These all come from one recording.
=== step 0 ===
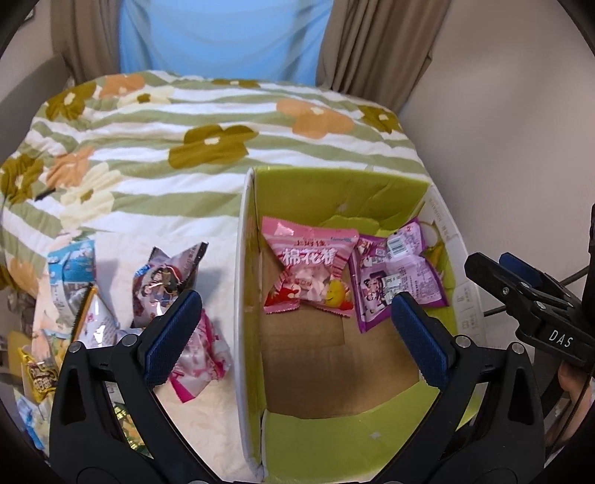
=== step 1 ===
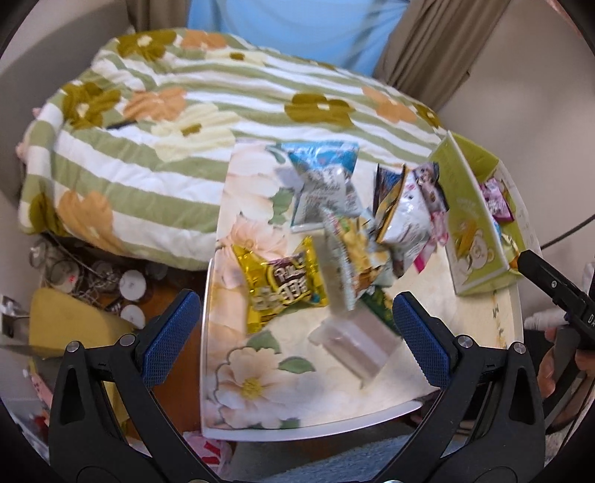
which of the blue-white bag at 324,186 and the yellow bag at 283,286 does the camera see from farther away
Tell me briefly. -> The blue-white bag is the farther one.
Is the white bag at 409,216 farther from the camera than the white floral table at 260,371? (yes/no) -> Yes.
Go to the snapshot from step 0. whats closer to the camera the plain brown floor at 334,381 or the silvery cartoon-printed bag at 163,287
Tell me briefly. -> The silvery cartoon-printed bag, by the look of it.
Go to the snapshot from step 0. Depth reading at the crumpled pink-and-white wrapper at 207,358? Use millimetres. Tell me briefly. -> About 190 millimeters.
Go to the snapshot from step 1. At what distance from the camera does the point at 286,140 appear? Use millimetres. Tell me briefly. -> That's 626 millimeters.
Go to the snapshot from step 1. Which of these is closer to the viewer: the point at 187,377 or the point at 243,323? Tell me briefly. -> the point at 243,323
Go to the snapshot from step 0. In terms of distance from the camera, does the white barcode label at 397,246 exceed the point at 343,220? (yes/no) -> No.
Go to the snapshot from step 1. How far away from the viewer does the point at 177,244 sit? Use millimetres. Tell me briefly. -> Roughly 475 millimeters.
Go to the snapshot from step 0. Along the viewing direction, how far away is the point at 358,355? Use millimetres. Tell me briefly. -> Roughly 253 millimeters.
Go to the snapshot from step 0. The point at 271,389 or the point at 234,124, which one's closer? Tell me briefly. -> That would be the point at 271,389.
